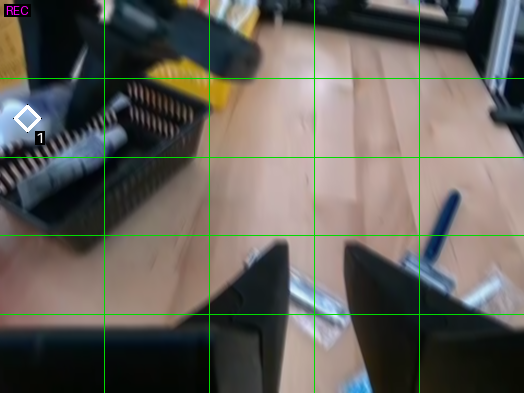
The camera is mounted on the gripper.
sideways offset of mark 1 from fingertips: 0.135 m left
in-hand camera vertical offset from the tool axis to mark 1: 0.035 m up
